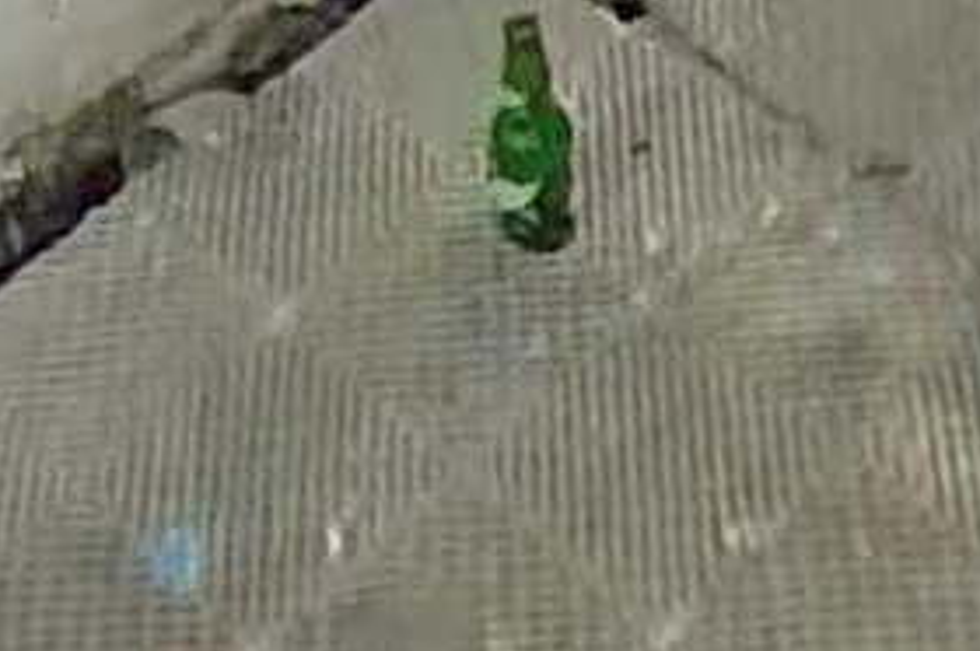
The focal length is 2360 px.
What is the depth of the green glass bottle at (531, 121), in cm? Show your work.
Endpoints: (528, 15), (533, 255)
Actual size ≈ 18.2 cm
Size in pixels = sqrt((533 - 528)^2 + (255 - 15)^2) = 240 px
Distance from the camera = focal length * actual size / size in pixels = 2360 * 18.2 / 240 = 179.0 cm
